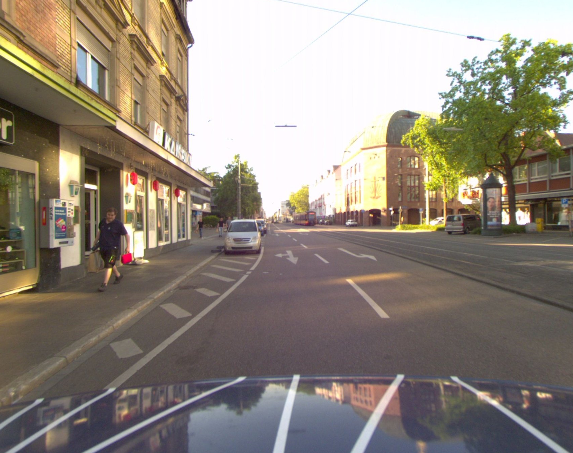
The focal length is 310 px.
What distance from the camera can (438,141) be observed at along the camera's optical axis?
118ft

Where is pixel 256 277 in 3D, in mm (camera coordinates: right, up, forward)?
(-833, -1489, 9010)

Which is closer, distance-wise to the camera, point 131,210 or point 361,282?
point 361,282

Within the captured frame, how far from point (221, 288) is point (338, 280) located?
3.08 metres

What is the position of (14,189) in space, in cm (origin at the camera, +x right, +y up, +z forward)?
(-550, 76, 643)

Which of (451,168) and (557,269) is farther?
(451,168)

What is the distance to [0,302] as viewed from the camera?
573 cm

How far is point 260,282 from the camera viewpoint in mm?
8286

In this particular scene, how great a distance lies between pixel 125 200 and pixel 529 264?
44.3 ft

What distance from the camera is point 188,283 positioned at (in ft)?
28.0

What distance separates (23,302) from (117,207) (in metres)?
4.50

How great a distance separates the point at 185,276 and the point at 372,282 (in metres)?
5.37

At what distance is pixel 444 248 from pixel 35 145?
15.8 meters

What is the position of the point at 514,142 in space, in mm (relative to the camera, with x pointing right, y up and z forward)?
(21729, 7934, 28177)

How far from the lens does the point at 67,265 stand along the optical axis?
7658mm

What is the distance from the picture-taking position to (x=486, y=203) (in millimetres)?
25325

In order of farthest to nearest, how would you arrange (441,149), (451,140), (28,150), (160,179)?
1. (441,149)
2. (451,140)
3. (160,179)
4. (28,150)

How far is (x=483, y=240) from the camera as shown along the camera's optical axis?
2268 cm

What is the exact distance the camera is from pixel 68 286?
7.63m

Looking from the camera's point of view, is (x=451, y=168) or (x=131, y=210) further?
(x=451, y=168)

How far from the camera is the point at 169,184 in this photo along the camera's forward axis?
15.3 m

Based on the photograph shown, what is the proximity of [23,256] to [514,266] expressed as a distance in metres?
12.9

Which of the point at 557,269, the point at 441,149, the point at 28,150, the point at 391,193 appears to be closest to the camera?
the point at 28,150
